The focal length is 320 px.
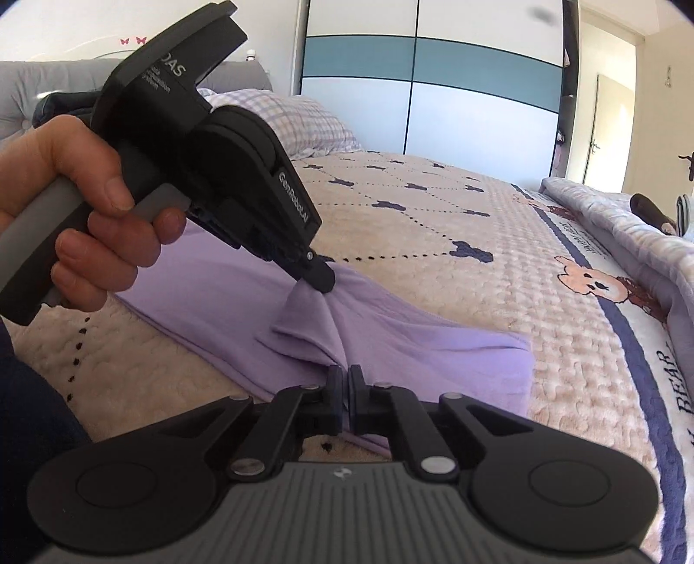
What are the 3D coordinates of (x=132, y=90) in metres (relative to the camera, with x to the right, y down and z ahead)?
(-0.080, -0.078, 0.085)

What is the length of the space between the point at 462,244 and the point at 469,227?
3.99 inches

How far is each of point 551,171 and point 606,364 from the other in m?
1.77

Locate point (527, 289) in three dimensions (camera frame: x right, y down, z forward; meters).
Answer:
(0.205, -0.006, 0.316)

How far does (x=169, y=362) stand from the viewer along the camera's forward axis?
0.18 meters

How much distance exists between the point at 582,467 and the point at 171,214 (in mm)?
181

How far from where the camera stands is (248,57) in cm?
130.0

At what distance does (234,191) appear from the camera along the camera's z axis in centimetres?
14.1

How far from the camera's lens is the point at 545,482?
1.75 inches

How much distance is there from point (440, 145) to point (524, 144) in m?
0.50

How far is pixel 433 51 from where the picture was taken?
1412 millimetres

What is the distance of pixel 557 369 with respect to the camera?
0.665 ft

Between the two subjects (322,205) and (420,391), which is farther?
(322,205)

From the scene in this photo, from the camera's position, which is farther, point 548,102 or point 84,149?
point 548,102

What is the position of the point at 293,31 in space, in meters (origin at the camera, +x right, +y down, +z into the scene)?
(-0.320, -1.729, 1.574)

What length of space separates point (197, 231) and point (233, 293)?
15.4cm

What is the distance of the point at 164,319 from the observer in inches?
8.12

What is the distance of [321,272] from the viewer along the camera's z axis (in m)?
0.21

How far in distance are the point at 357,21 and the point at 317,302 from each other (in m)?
2.12

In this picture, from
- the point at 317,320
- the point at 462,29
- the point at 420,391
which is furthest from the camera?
the point at 462,29

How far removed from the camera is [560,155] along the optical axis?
4.644 ft

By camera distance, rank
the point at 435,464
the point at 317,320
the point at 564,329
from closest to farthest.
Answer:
the point at 435,464
the point at 317,320
the point at 564,329
